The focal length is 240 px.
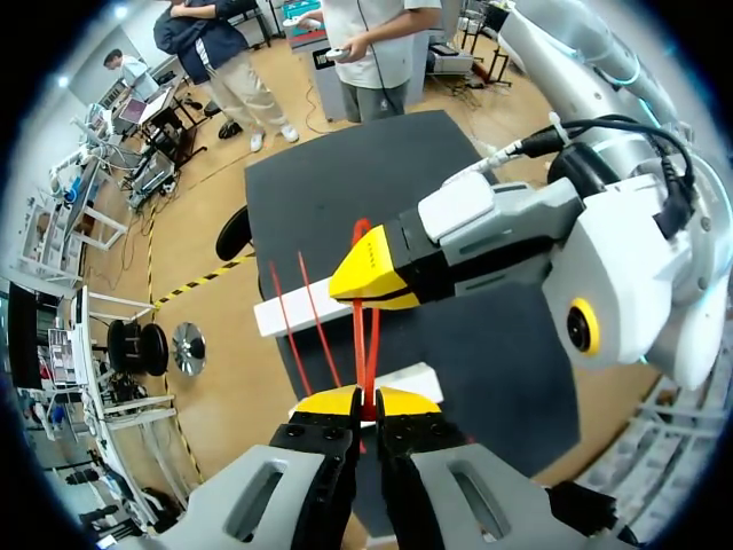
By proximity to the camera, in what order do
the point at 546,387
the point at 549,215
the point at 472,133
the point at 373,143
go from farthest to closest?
the point at 472,133
the point at 373,143
the point at 546,387
the point at 549,215

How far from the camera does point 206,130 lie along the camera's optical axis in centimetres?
173.0

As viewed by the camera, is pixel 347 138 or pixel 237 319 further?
pixel 237 319

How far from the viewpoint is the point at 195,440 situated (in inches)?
45.77

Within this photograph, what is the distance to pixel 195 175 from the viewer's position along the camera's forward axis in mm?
1595

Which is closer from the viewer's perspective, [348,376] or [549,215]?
[549,215]

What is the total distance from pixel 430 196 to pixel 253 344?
4.793 feet

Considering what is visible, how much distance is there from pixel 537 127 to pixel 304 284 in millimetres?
2550

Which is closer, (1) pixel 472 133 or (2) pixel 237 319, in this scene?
(2) pixel 237 319

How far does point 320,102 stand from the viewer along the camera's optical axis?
1.647 meters

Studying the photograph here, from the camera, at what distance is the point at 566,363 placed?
18.62 inches

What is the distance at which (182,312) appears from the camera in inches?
53.42

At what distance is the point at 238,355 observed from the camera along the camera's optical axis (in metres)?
1.286

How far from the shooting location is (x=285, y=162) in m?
0.626

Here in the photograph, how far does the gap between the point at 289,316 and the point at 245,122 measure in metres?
1.742

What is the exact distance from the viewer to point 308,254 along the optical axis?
56.3 cm

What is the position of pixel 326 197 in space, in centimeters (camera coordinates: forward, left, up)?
(59.2, 11.6, 22.1)

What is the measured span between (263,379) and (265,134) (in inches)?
72.96

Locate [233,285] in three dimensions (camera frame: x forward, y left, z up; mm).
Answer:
(1373, 887, -16)

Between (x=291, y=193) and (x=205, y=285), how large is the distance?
48.77 inches

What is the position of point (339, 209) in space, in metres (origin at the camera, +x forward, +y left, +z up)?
(0.584, 0.081, 0.186)

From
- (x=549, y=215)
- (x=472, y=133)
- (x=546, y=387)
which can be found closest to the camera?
(x=549, y=215)

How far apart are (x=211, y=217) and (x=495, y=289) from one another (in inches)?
72.89
